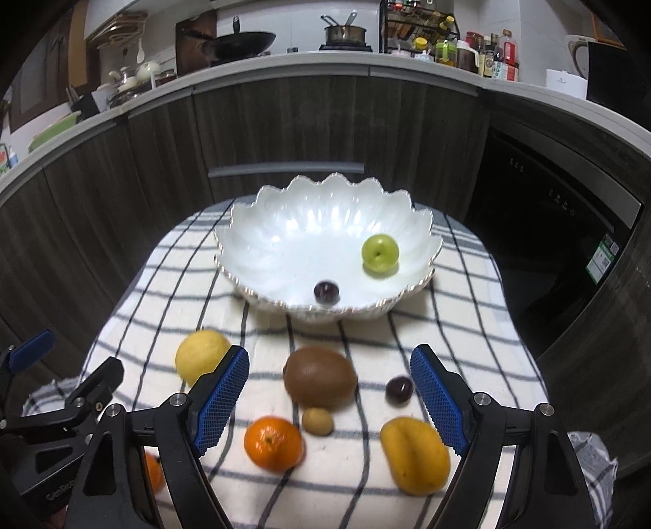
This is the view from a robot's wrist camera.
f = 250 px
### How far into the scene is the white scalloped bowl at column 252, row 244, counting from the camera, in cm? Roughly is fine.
35cm.

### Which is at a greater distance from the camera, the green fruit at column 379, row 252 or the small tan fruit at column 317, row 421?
The green fruit.

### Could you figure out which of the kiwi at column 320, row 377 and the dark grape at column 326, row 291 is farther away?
The dark grape.

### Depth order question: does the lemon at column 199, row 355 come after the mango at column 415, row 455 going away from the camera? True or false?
True.

